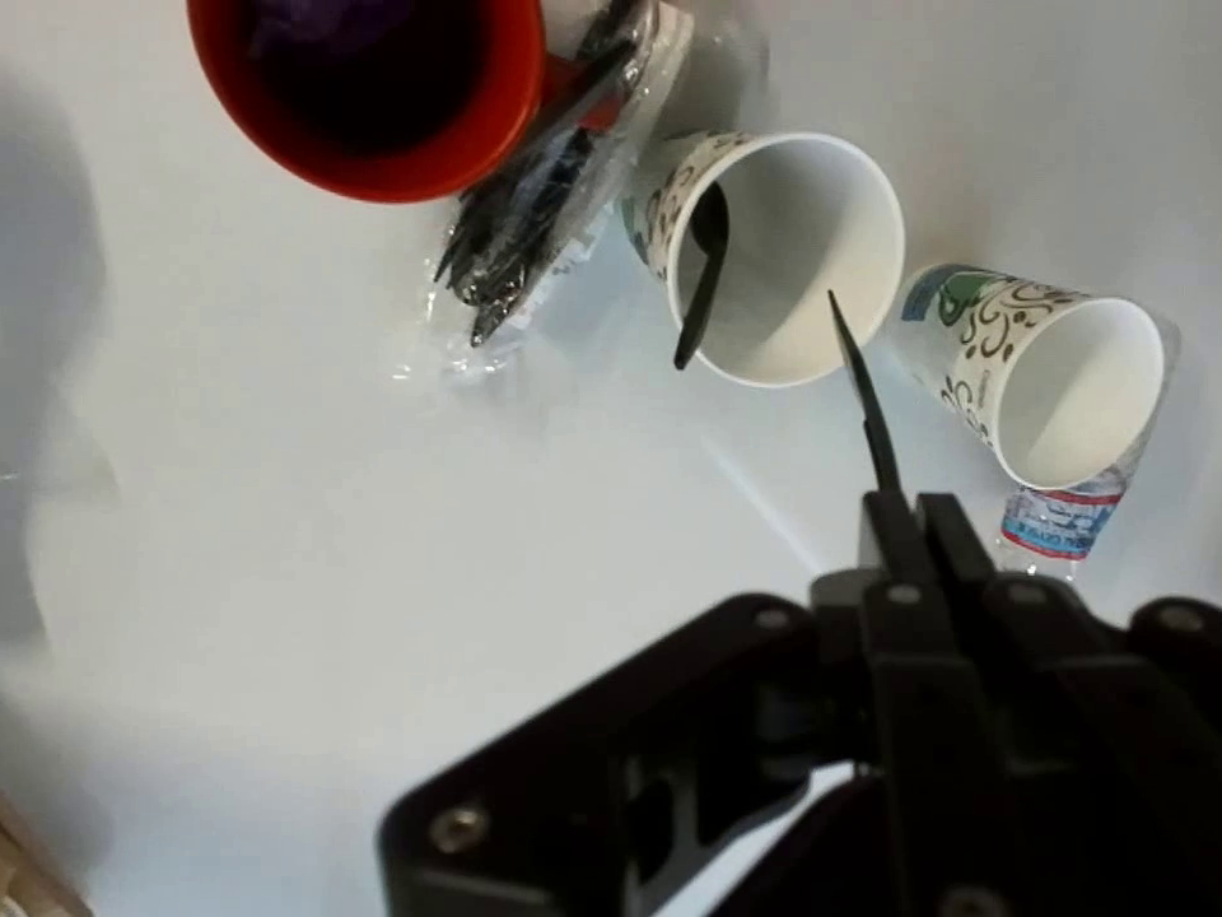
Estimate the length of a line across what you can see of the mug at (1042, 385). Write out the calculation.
Physical size ≈ 12.0 cm
Opposite edges: (897, 355), (1155, 410)
Size in the image = √((1155 − 897)² + (410 − 355)²) = 264 px
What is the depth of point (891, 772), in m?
0.09
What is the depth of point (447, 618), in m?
0.45
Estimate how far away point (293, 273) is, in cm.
36.2
